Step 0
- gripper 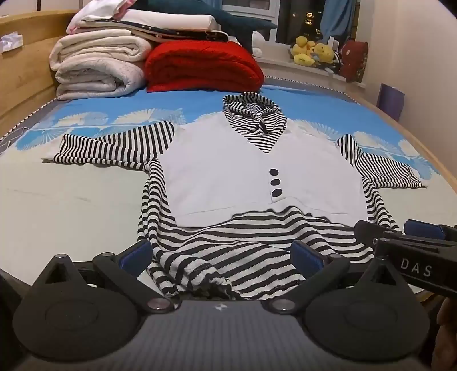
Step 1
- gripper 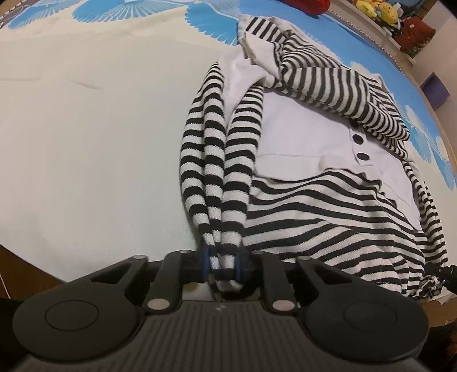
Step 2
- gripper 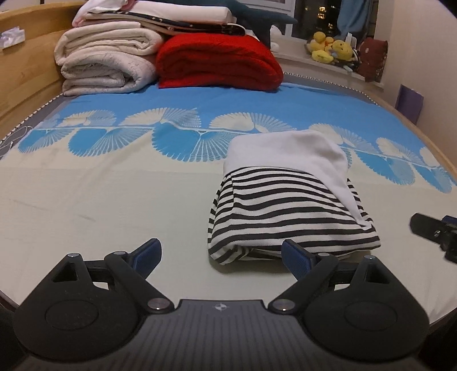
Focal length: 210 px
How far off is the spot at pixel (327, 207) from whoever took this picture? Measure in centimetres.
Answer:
roughly 27.7 cm
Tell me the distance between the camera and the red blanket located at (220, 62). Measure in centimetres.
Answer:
roughly 78.7 cm
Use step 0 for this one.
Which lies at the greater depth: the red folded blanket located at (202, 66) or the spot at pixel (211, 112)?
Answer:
the red folded blanket located at (202, 66)
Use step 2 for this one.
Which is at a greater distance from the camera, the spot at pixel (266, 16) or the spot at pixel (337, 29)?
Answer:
the spot at pixel (337, 29)
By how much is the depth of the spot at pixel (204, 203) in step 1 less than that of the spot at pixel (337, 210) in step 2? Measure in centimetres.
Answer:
11.5 cm
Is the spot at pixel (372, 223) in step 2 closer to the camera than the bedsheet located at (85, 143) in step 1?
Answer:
no
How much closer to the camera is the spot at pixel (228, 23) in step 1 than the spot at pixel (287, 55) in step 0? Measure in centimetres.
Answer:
145.3 cm
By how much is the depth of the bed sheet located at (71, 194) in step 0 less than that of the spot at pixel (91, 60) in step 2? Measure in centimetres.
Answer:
36.5 cm
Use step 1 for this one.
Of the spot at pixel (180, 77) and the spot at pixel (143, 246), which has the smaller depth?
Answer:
the spot at pixel (143, 246)
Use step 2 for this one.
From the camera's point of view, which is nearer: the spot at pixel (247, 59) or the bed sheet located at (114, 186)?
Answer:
the bed sheet located at (114, 186)
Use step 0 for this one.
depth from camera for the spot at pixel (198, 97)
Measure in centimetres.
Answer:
roughly 85.9 cm
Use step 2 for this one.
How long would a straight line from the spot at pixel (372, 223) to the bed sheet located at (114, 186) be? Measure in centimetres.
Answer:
roughly 49.3 cm
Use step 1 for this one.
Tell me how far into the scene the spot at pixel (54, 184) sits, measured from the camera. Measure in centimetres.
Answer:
roughly 15.7 cm
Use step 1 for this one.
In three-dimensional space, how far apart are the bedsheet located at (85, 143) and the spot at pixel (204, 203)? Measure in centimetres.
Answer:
roughly 14.1 cm
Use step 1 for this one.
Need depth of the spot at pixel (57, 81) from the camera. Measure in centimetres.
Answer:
roughly 19.5 cm
